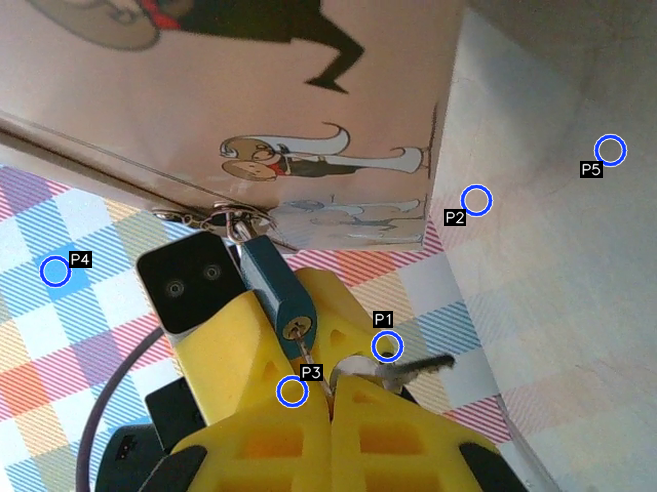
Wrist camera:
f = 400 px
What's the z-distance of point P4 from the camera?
0.739 metres
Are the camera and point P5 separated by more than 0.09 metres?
yes
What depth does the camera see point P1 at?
0.119 metres
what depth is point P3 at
0.083 metres
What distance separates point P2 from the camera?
0.331 metres
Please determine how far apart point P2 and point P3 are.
0.289 metres
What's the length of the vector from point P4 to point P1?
0.806 metres
